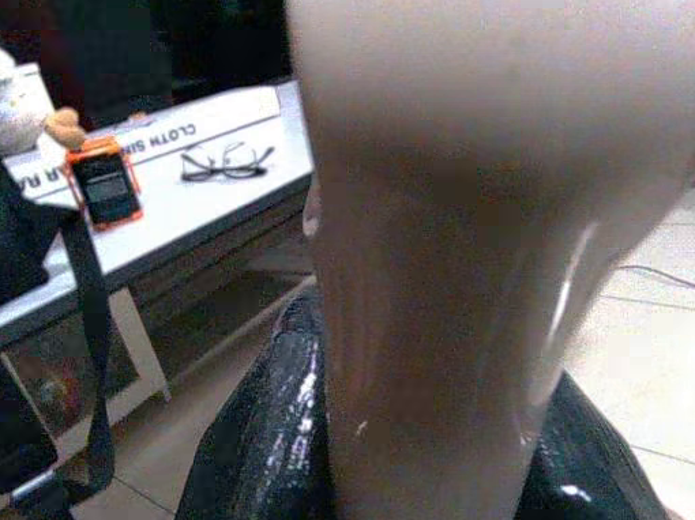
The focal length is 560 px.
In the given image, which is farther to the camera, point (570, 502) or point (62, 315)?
point (62, 315)

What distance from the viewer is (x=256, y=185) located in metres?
0.607

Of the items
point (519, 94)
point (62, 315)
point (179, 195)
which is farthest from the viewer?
point (179, 195)

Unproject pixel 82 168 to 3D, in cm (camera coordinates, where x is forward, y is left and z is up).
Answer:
(54.3, 26.1, 9.0)

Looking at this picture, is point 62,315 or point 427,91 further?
point 62,315

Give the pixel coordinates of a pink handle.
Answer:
[455,214]

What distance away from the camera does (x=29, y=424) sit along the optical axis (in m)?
0.344

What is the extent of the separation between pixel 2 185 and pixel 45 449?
0.213 metres

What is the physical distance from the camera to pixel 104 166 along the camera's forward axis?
55.5cm

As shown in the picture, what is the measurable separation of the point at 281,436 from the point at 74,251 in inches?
17.91

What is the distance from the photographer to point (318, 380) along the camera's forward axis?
6.5 centimetres

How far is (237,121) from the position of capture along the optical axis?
91.9 cm

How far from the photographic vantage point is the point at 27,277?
43.6 cm

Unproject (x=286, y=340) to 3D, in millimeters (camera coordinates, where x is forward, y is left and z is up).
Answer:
(71, 8, -10)

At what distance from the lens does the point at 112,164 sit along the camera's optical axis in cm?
56.0

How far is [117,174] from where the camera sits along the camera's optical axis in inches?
22.23

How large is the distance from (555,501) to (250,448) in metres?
0.033

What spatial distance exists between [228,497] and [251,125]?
35.23 inches
